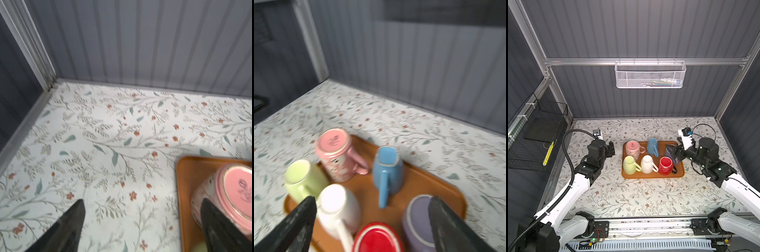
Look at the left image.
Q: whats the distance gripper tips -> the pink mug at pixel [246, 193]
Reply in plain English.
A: Distance from the fingertips to the pink mug at pixel [246, 193]: 18.6 cm.
